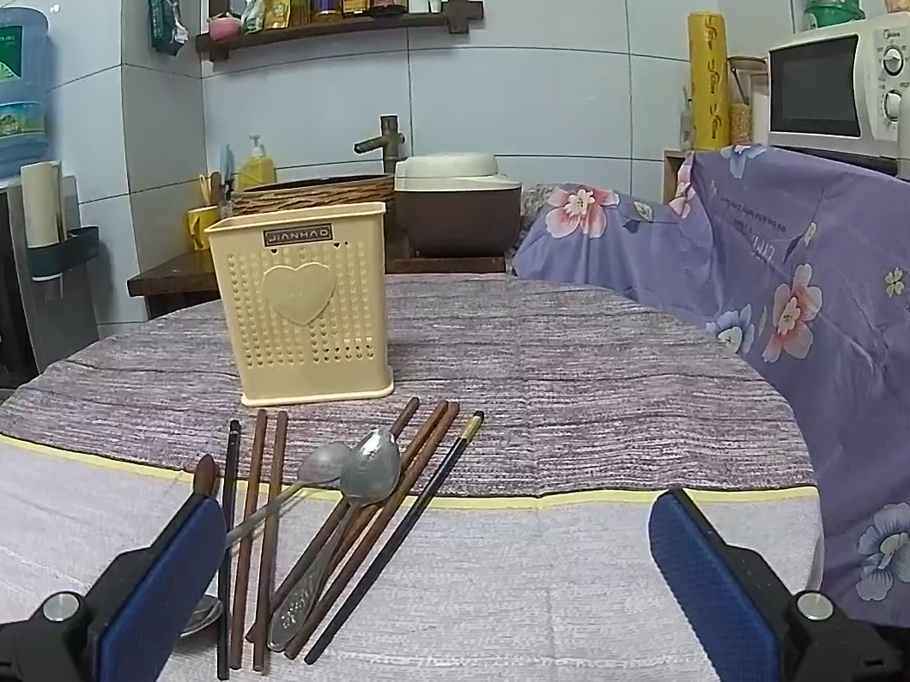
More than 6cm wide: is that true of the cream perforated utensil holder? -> Yes
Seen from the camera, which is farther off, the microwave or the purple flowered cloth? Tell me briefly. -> That's the microwave.
